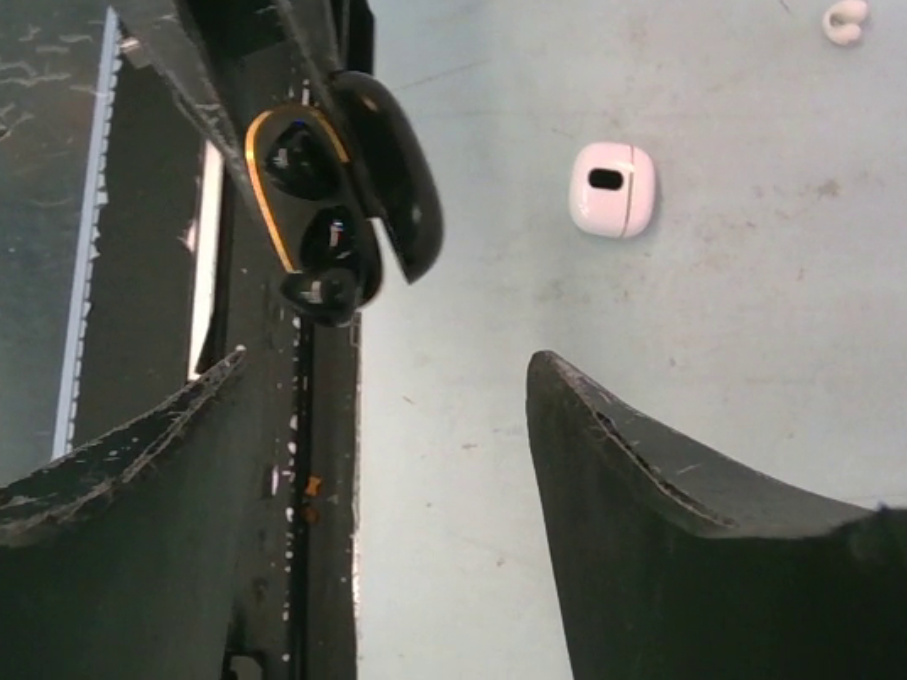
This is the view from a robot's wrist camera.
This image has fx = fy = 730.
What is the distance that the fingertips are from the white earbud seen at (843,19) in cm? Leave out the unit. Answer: 43.4
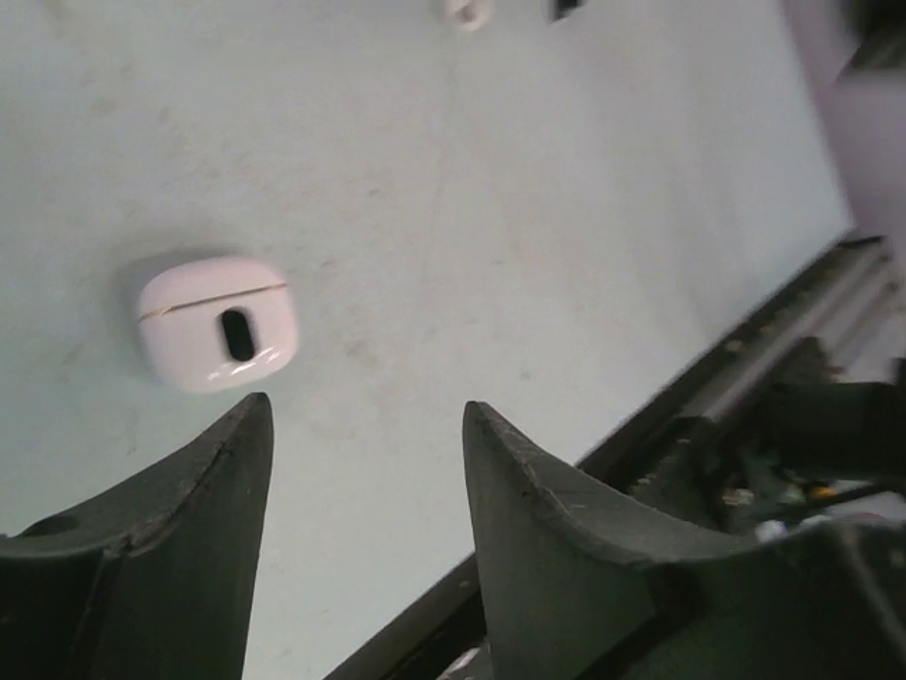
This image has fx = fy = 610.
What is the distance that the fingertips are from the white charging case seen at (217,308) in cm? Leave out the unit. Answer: 7.9
